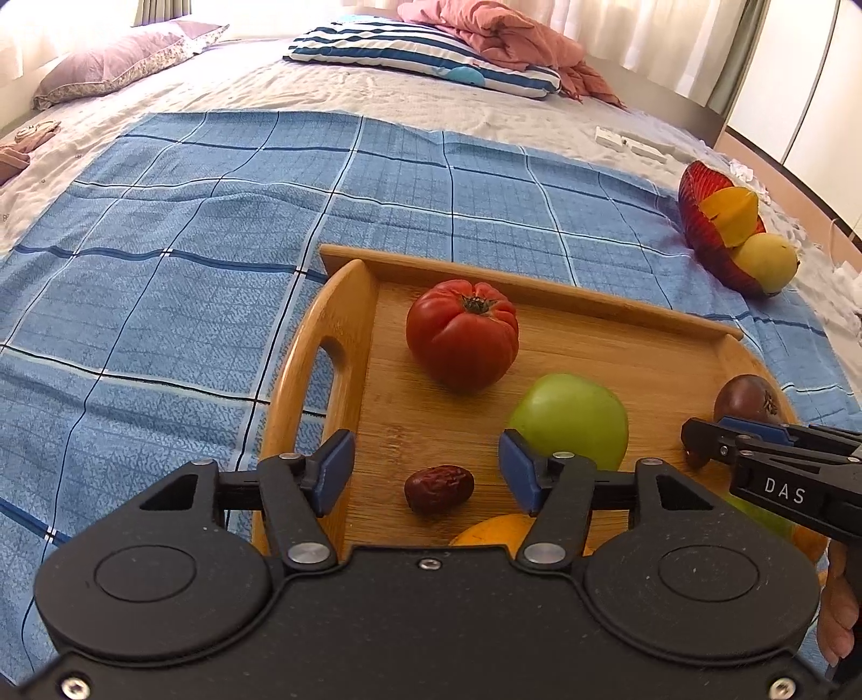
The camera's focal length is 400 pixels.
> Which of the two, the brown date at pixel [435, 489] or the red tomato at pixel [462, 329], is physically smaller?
the brown date
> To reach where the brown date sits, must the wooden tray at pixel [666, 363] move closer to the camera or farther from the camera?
closer
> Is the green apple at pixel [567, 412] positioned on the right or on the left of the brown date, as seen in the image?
right
